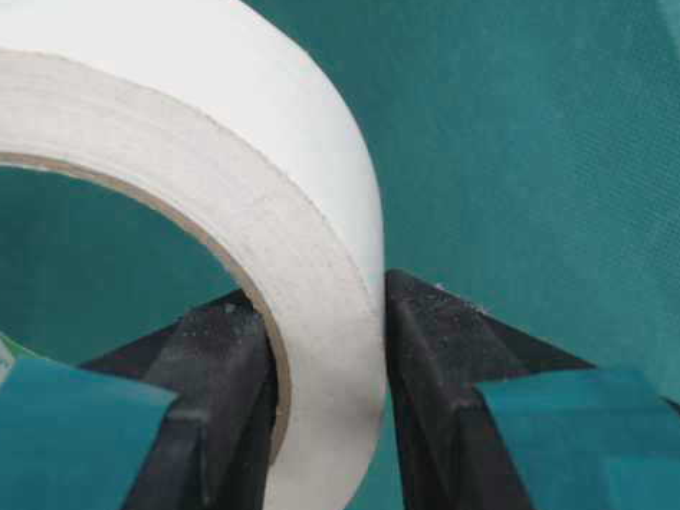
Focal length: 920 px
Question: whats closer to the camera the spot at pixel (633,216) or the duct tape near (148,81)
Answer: the duct tape near (148,81)

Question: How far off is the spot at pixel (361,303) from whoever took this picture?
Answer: about 12.6 centimetres

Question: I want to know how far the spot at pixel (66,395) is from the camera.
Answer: about 8.8 centimetres

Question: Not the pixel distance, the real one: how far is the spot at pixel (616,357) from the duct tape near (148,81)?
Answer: about 16.3 centimetres

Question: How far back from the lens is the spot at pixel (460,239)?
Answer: about 23.5 centimetres

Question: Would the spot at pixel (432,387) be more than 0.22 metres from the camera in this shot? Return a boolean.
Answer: false

